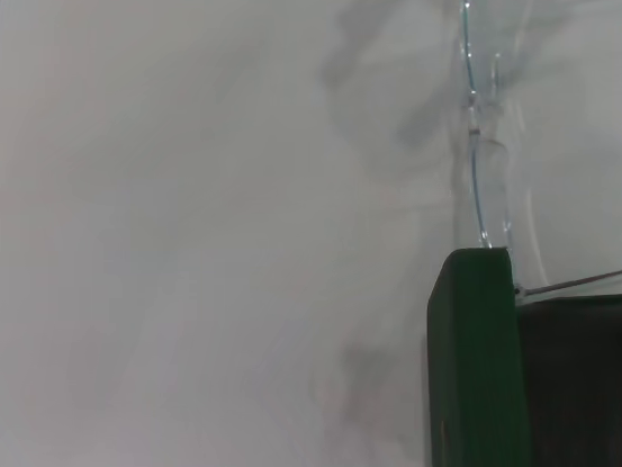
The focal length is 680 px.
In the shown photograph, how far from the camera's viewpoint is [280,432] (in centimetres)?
32.4

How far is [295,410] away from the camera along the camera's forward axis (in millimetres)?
324

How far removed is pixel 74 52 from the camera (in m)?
0.463

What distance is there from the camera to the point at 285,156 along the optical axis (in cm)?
37.0

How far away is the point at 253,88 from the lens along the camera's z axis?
392 mm

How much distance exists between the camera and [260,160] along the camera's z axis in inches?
14.78

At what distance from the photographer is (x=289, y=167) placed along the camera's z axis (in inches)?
14.42
